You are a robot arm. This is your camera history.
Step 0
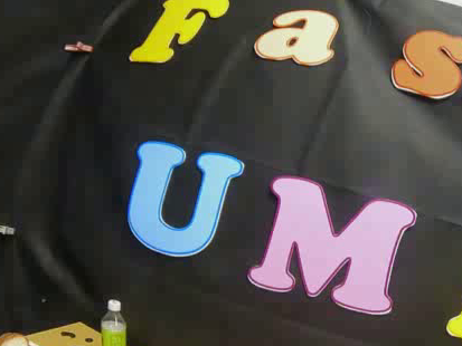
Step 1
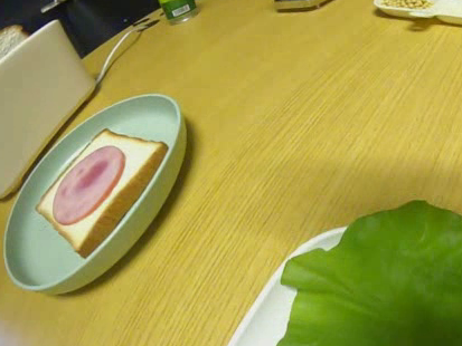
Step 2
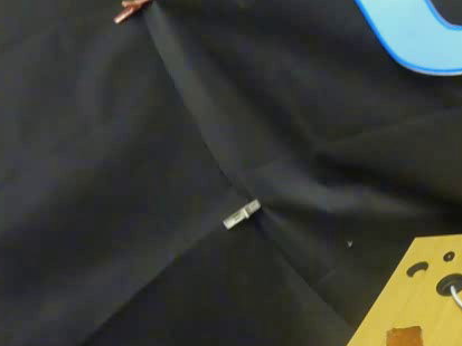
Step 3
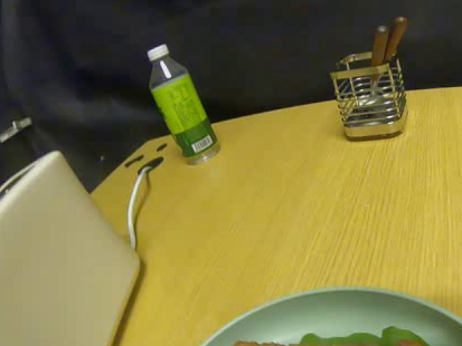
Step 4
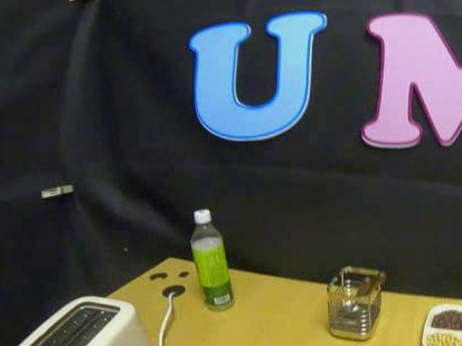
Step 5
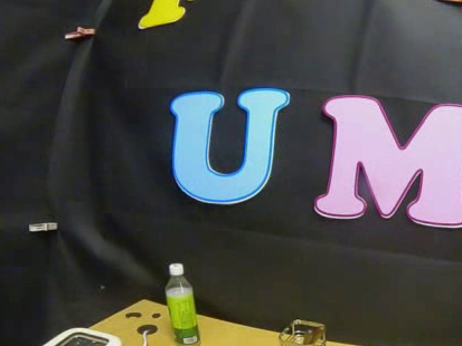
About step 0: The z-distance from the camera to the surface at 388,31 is 878 millimetres.
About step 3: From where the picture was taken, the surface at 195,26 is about 662 millimetres away.
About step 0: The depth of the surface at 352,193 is 800 millimetres.
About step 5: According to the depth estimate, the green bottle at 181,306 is 726 millimetres from the camera.
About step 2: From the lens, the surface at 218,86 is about 827 millimetres away.
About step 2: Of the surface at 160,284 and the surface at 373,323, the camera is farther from the surface at 160,284.
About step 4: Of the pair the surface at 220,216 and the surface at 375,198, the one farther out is the surface at 220,216.
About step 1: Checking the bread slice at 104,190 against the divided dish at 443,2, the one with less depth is the bread slice.
